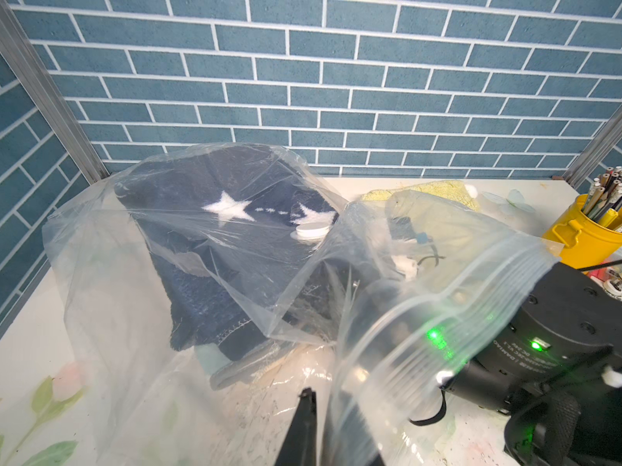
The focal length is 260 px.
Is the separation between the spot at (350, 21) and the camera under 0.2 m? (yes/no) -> No
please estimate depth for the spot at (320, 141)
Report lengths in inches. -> 23.5 in
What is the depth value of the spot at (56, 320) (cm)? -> 37.9 cm
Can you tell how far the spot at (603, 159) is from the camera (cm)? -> 61.3 cm
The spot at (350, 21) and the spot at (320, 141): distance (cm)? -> 20.5 cm
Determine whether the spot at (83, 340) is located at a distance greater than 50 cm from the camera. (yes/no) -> No
